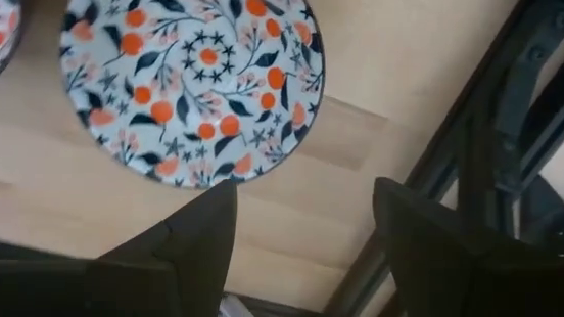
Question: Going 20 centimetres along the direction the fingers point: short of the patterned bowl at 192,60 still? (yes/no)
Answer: No

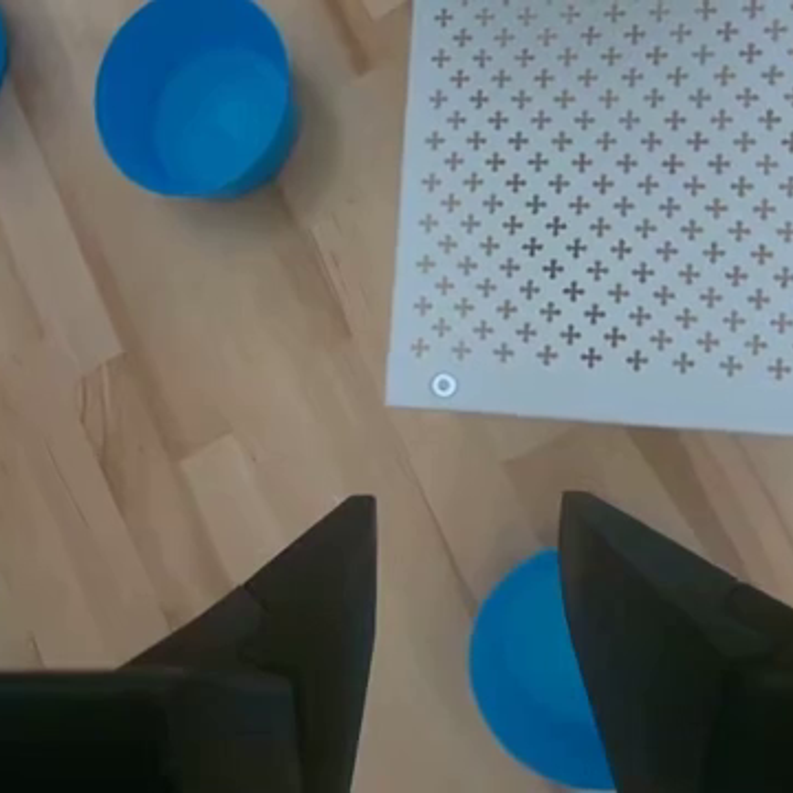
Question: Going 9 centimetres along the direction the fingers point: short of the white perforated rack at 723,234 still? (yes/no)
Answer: Yes

